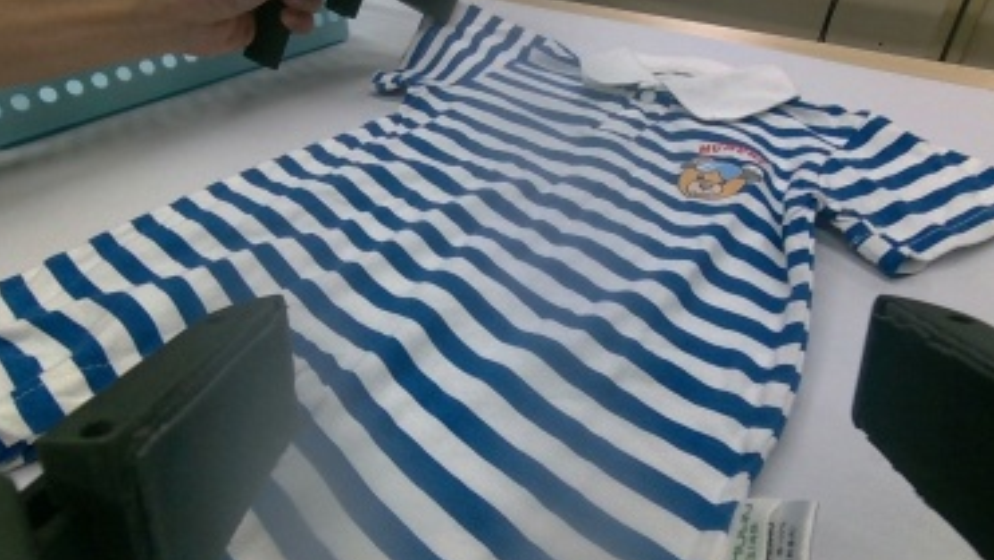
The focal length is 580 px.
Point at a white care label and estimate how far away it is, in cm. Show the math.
Position in the image: (762, 545)
Edges: (731, 546), (809, 553)
Span in pixels = sqrt((809 - 731)^2 + (553 - 546)^2) = 78 px
Actual span: about 1.7 cm
Distance = focal length * actual span / span in pixels = 580 * 1.7 / 78 = 12.6 cm
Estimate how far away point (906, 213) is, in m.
0.247
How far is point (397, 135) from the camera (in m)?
0.338
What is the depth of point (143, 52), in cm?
33.9
